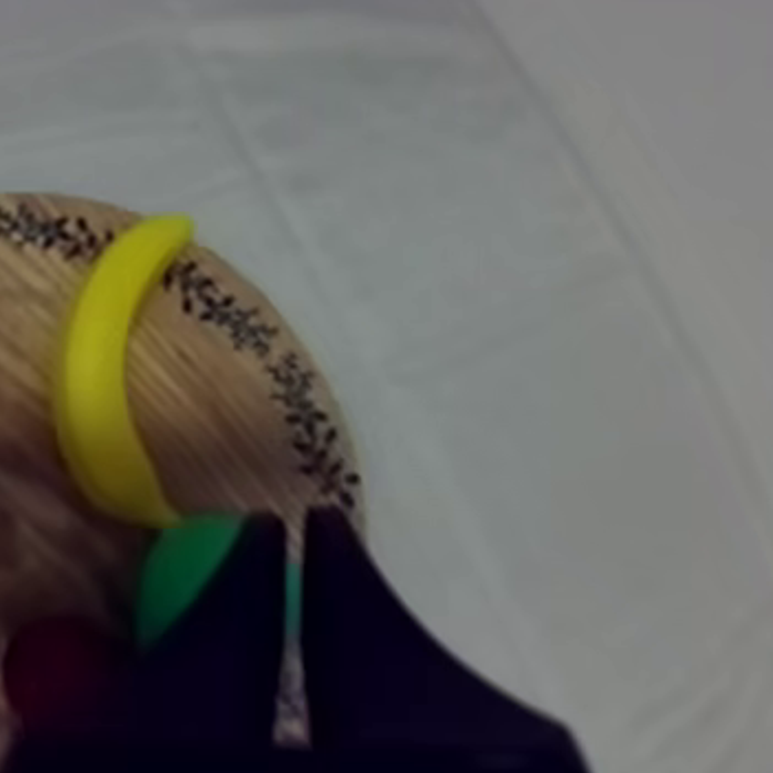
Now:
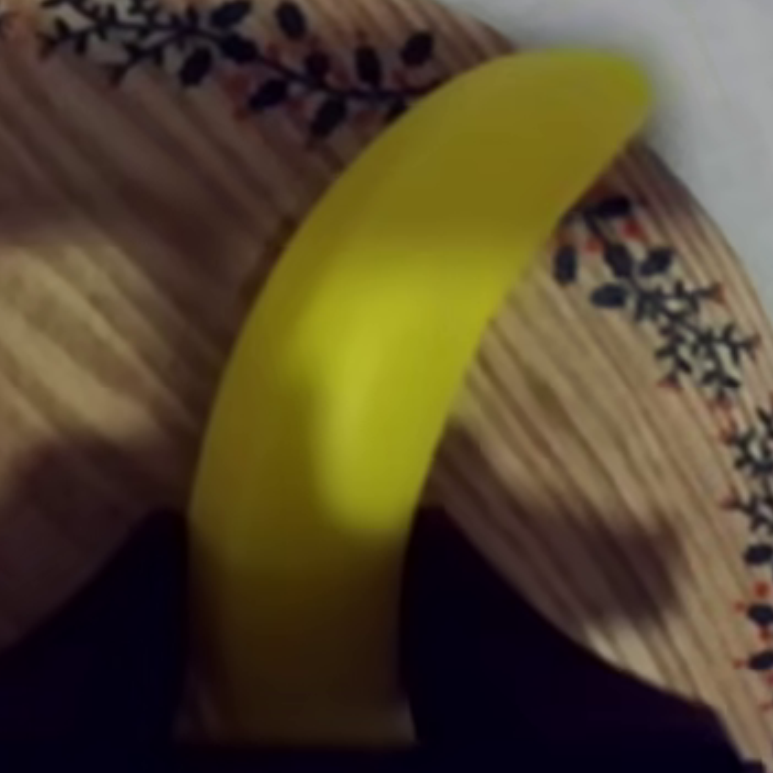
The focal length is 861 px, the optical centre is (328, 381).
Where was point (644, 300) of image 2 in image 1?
[222, 316]
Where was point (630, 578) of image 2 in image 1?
[230, 429]
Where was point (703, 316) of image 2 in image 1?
[250, 321]
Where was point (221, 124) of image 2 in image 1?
[58, 263]
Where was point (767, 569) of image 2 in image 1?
[299, 425]
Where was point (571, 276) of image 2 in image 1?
[190, 309]
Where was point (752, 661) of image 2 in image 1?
[302, 469]
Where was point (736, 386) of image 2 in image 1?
[268, 348]
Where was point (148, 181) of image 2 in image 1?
[32, 284]
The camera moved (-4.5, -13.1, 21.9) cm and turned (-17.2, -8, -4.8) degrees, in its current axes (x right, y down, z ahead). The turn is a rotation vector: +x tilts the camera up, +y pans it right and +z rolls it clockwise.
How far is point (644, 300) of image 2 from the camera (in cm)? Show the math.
In image 1: (222, 316)
Lens distortion: too large to triangulate
Estimated depth ~ 14.8 cm
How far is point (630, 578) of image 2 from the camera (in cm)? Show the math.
In image 1: (230, 429)
Lens distortion: too large to triangulate
Estimated depth ~ 15.2 cm
